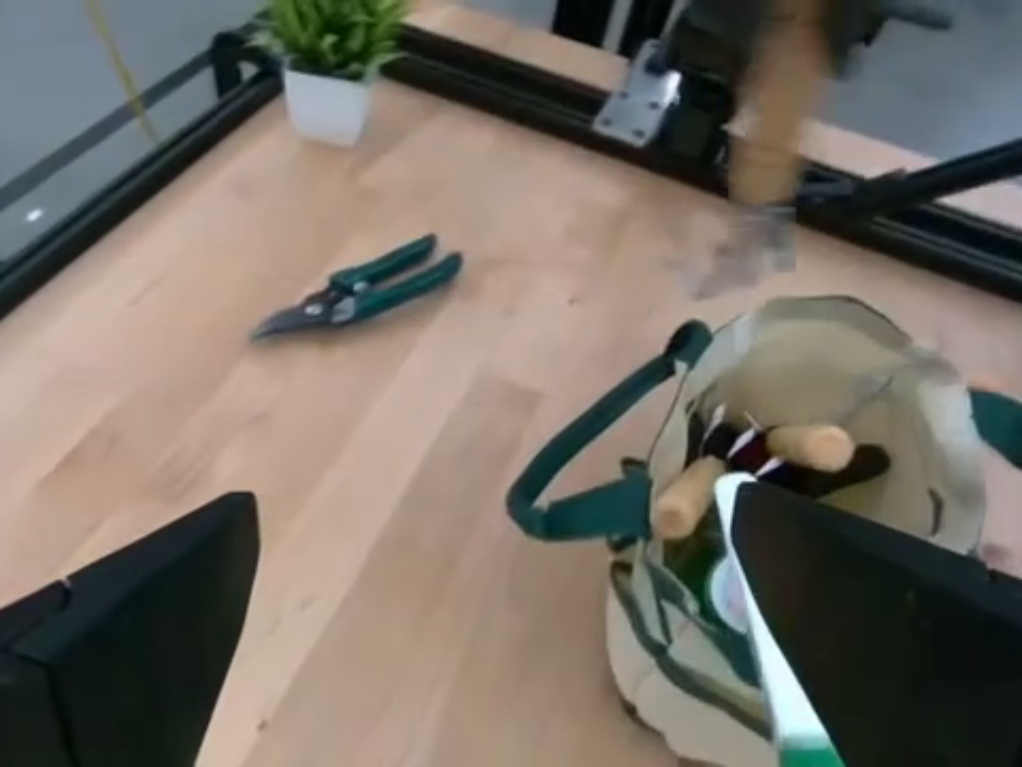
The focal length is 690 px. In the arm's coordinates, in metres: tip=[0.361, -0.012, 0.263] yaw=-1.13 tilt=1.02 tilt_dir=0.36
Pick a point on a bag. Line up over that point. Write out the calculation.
Bag: pixel (812, 363)
Where the gripper would land: below the picture
Gap right in the picture ≈ 0.202 m
Gap up in the picture ≈ 0.171 m
Picture right, in the arm's axes = (cos(yaw), sin(yaw)) = (cos(-1.13), sin(-1.13)) = (0.427, -0.904)
Picture up, in the arm's axes = (-sin(yaw), cos(yaw)) = (0.904, 0.427)
Move = gap right · picture right + gap up · picture up = 0.202 · (0.427, -0.904) + 0.171 · (0.904, 0.427) = (0.241, -0.110) m
Goal = tip + move = (0.361, -0.012) + (0.241, -0.110) = (0.602, -0.122) m
Length of the move = √(0.241² + (-0.110)²) = 0.265 m
Lined up to begin with (within 0.02 m)? 0.265 ≥ 0.02, so no
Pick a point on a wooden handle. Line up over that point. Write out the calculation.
Wooden handle: pixel (816, 446)
Where the gripper would land: below the picture
Gap right in the picture ≈ 0.184 m
Gap up in the picture ≈ 0.119 m
Picture right, in the arm's axes = (cos(yaw), sin(yaw)) = (cos(-1.13), sin(-1.13)) = (0.427, -0.904)
Picture up, in the arm's axes = (-sin(yaw), cos(yaw)) = (0.904, 0.427)
Move = gap right · picture right + gap up · picture up = 0.184 · (0.427, -0.904) + 0.119 · (0.904, 0.427) = (0.186, -0.116) m
Goal = tip + move = (0.361, -0.012) + (0.186, -0.116) = (0.547, -0.128) m
Length of the move = √(0.186² + (-0.116)²) = 0.219 m
Lined up to begin with (within 0.02 m)? 0.219 ≥ 0.02, so no
